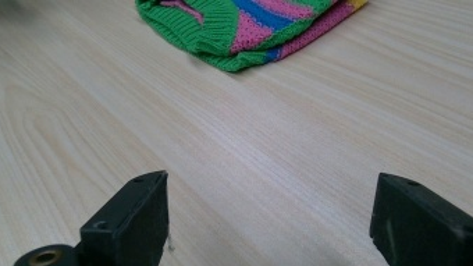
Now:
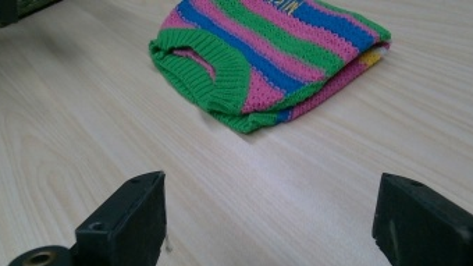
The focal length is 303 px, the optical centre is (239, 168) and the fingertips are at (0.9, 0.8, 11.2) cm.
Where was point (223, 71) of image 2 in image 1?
[211, 14]
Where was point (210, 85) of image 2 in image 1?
[199, 30]
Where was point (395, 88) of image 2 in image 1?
[383, 28]
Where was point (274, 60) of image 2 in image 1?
[262, 3]
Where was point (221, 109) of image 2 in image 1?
[210, 49]
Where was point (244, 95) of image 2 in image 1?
[232, 34]
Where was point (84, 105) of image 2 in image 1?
[70, 56]
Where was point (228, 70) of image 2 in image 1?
[217, 13]
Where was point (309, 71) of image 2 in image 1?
[297, 9]
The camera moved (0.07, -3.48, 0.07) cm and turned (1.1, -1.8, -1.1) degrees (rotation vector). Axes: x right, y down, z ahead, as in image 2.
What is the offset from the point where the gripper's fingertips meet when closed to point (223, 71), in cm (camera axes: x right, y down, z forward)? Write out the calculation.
Same point in image 1: (211, 14)
Lens distortion: small
With the camera's turn undone = (211, 14) rotated by (-1.1, 1.8, 1.1) degrees = (224, 21)
Shift in y = 21 - 71 = -50 px
Pixels from centre = 21 - 168 = -147 px
Depth = (focal length × move down - pixels from centre × move ahead) / shift = (303 × (-3.48) - (-147) × 0.07) / (-50) = (-1054.44 - (-10.29)) / (-50) = -1044.15 / (-50) = 20.9 cm
Right of the camera = (x - centre x) × depth / focal length = (223 - 239) × 20.9 / 303 = -1.1 cm
Down from the camera = (y - centre y) × depth / focal length = (71 - 168) × 20.9 / 303 = -6.7 cm
Offset = (right, down, depth) - fingertips = (-1.1, -6.7, 20.9) - (0.9, 0.8, 11.2) = (-2.0, -7.5, 9.7) cm
If I closed now, would that point be between the fingertips? no
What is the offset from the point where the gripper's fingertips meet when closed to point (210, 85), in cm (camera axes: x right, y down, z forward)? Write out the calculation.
Same point in image 1: (199, 30)
Lens distortion: small
With the camera's turn undone = (199, 30) rotated by (-1.1, 1.8, 1.1) degrees = (212, 37)
Shift in y = 37 - 85 = -48 px
Pixels from centre = 37 - 168 = -131 px
Depth = (focal length × move down - pixels from centre × move ahead) / shift = (303 × (-3.48) - (-131) × 0.07) / (-48) = (-1054.44 - (-9.17)) / (-48) = -1045.27 / (-48) = 21.8 cm
Right of the camera = (x - centre x) × depth / focal length = (210 - 239) × 21.8 / 303 = -2.1 cm
Down from the camera = (y - centre y) × depth / focal length = (85 - 168) × 21.8 / 303 = -6.0 cm
Offset = (right, down, depth) - fingertips = (-2.1, -6.0, 21.8) - (0.9, 0.8, 11.2) = (-3.0, -6.8, 10.6) cm
If I closed now, would that point be between the fingertips? no
